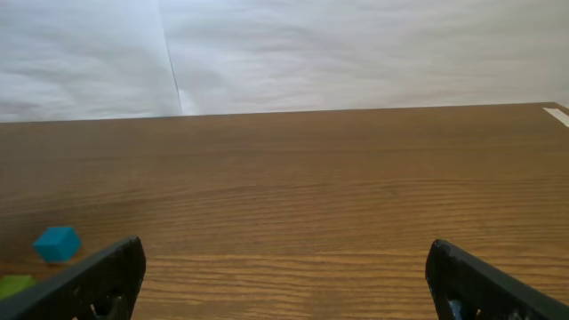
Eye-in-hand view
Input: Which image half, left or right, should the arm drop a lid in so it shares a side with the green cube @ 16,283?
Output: left
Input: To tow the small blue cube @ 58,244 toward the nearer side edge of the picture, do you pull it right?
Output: no
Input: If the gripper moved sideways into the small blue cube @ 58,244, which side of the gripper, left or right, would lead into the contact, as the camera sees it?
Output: left
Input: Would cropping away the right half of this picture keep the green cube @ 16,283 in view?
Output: yes
